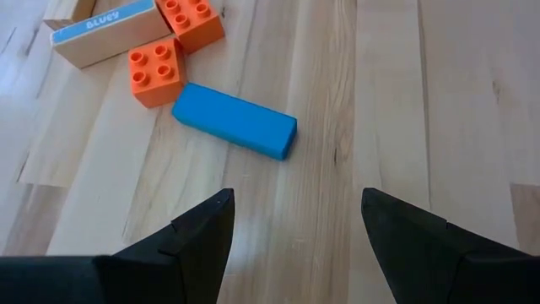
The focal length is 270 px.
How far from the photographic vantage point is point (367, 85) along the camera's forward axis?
0.181 metres

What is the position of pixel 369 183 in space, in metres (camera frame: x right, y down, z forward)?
(0.057, 0.017, 0.159)

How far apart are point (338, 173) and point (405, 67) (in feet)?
0.291

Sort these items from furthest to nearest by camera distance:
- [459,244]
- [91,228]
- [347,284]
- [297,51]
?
1. [297,51]
2. [91,228]
3. [347,284]
4. [459,244]

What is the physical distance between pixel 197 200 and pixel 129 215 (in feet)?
0.138

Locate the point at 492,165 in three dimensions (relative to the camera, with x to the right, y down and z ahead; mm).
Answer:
(128, 6, 157)

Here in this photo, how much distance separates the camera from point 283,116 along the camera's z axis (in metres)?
0.161

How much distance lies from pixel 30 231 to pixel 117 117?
8.6 cm

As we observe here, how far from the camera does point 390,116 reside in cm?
17.2

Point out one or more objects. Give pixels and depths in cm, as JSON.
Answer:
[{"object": "long blue block", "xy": [234, 121], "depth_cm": 16.3}, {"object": "tan block", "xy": [104, 31], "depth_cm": 18.6}]

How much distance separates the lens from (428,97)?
6.87 inches

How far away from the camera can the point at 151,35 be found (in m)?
0.201

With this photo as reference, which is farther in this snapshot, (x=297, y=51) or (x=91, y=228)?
(x=297, y=51)

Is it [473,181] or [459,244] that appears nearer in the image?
[459,244]

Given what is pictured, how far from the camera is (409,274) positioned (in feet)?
0.249

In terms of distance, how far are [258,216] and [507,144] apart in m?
0.153

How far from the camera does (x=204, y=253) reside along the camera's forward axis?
0.239ft

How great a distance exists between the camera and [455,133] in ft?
0.541
